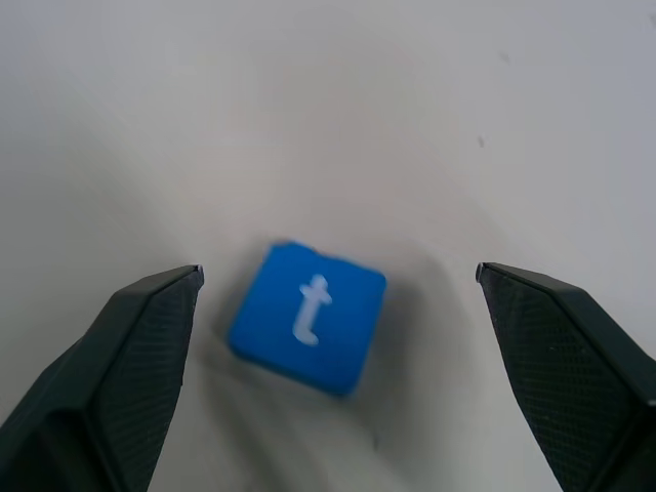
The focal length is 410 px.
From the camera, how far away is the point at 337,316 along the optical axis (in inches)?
3.87

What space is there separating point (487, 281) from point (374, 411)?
0.041 metres

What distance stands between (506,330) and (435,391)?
24mm

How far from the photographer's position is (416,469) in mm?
89

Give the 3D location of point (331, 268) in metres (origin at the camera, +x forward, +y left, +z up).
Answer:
(0.106, -0.002, -0.006)

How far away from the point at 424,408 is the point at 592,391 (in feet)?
0.139

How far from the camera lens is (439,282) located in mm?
112

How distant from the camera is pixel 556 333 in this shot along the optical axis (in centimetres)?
7.0

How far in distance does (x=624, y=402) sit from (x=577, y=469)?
16 millimetres

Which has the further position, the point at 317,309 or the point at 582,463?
the point at 317,309

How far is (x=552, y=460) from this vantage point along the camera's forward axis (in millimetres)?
72

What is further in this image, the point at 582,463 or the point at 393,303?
the point at 393,303

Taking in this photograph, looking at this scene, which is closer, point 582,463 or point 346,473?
point 582,463

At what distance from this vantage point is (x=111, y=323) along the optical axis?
66 millimetres

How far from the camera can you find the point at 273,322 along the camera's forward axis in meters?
0.097

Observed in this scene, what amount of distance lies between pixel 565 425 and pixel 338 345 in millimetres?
47

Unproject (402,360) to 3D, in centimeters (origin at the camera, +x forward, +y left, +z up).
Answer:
(10.3, -2.0, -2.9)

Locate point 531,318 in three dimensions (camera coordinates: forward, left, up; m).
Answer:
(0.078, -0.040, -0.014)

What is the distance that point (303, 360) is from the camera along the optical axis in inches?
3.64

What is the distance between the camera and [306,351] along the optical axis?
0.093 meters
